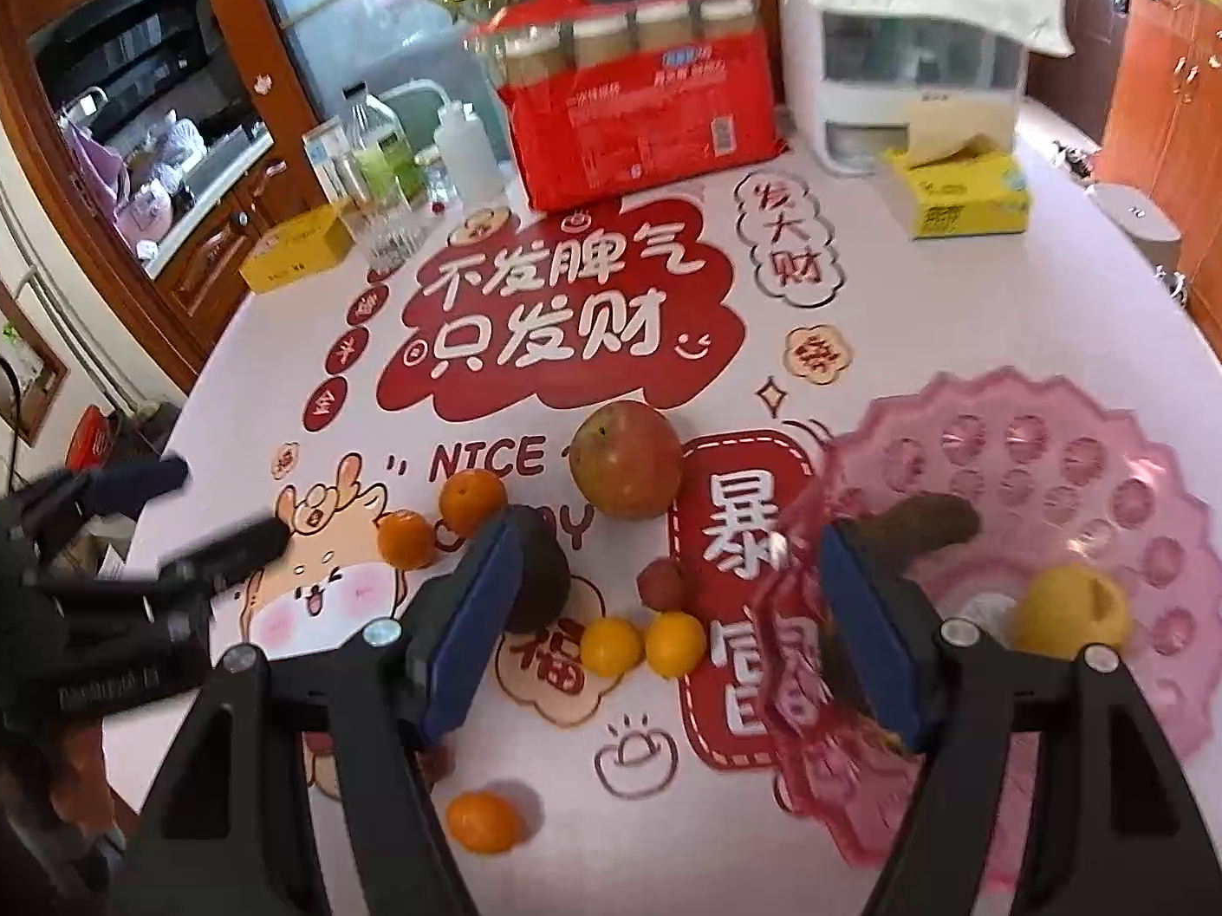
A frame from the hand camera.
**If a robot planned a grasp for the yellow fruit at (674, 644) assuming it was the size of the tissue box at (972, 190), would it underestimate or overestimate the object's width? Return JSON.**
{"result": "overestimate"}

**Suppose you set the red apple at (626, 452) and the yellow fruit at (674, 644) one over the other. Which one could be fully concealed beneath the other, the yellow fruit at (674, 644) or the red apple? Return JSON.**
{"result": "the yellow fruit"}

